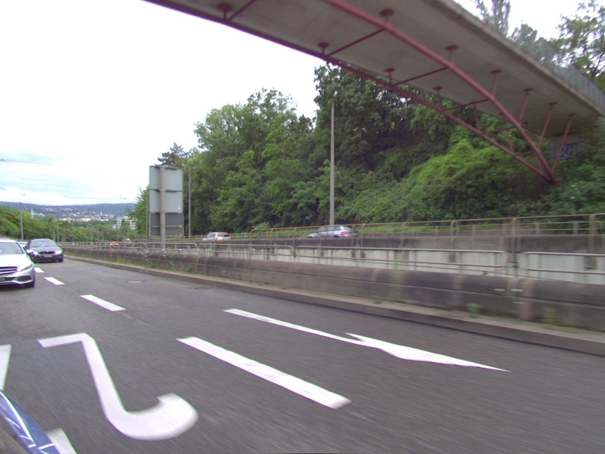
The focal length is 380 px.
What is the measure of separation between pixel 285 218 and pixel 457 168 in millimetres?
19401

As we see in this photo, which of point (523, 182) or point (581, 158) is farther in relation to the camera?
point (523, 182)

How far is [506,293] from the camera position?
5.75 m

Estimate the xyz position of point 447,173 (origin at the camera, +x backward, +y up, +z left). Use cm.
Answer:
(-2567, 356, -998)

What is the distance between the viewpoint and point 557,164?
23.1 m

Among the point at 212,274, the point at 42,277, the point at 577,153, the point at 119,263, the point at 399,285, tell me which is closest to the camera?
the point at 399,285

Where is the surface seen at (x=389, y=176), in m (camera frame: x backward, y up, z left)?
(-35.77, 4.73, -8.32)

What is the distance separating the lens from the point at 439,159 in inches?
1151

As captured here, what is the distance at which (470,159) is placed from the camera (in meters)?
25.4

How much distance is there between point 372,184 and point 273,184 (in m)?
10.8

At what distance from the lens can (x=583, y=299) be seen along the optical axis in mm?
5006

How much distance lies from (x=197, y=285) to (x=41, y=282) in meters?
6.18

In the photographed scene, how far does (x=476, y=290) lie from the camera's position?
6.07 meters

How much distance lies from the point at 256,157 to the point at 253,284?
4132cm

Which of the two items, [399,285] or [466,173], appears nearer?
[399,285]

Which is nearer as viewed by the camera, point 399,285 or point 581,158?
point 399,285

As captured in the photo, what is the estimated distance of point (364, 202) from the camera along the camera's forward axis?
33763 millimetres

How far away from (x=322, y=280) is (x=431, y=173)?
21905mm

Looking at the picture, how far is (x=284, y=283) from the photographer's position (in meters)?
9.64

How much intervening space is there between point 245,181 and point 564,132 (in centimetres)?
3139

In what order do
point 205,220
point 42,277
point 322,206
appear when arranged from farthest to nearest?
point 205,220 → point 322,206 → point 42,277

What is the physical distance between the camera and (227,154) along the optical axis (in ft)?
206

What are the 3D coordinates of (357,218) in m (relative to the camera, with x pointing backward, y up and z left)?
(-33.09, 0.72, -4.86)
